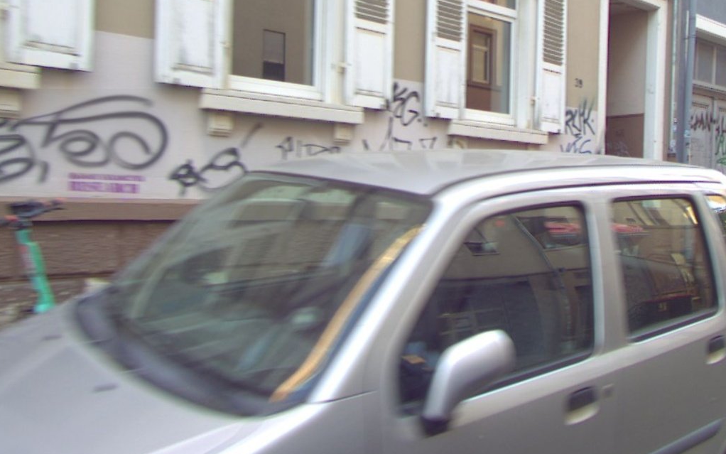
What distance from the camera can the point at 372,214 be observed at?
199 cm

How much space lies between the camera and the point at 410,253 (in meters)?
3.22

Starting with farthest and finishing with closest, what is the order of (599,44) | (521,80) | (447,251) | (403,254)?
(599,44) → (521,80) → (403,254) → (447,251)

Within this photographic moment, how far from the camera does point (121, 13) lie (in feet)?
16.3

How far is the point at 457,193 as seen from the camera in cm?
189

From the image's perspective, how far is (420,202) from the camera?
6.45 ft

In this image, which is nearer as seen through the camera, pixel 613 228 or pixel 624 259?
pixel 613 228

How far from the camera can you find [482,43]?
987 centimetres

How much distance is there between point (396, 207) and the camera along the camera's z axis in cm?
199

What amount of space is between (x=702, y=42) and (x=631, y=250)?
8348mm

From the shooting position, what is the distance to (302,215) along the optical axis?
2.16 m

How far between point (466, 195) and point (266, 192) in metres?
0.85

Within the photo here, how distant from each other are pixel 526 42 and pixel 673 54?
121 inches

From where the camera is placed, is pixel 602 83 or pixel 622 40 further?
pixel 622 40

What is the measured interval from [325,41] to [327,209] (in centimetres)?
441

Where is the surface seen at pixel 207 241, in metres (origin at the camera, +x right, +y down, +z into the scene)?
(-0.52, 0.05, 2.39)

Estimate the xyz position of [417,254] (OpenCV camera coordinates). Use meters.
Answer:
(0.25, 0.12, 3.19)

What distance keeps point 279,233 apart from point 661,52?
8.78 meters

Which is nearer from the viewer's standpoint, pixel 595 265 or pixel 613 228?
pixel 613 228

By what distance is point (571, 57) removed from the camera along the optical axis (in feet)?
26.9

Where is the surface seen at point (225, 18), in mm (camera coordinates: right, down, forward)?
(-1061, -1545, 5411)

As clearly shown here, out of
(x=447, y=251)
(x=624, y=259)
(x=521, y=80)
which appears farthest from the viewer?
(x=521, y=80)

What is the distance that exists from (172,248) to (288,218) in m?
0.53
